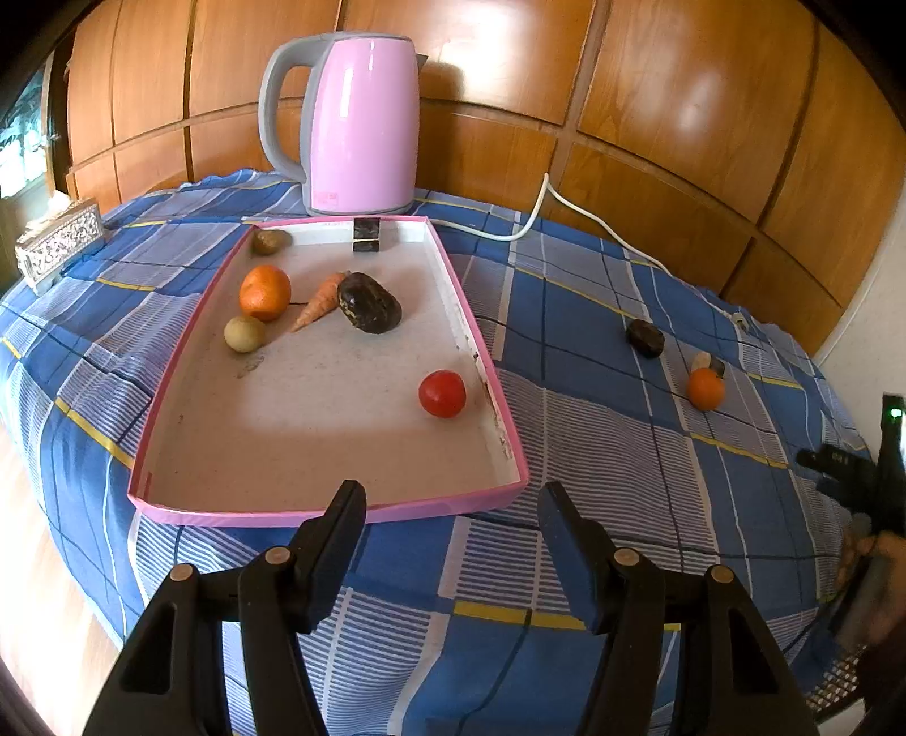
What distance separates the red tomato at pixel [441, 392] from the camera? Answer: 0.183 m
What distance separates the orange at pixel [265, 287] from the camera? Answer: 0.208 m
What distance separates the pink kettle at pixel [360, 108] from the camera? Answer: 0.265 m
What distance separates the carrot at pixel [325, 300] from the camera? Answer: 0.235 m
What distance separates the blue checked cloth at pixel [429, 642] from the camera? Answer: 0.118 m
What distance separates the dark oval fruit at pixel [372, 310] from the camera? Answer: 0.213 m
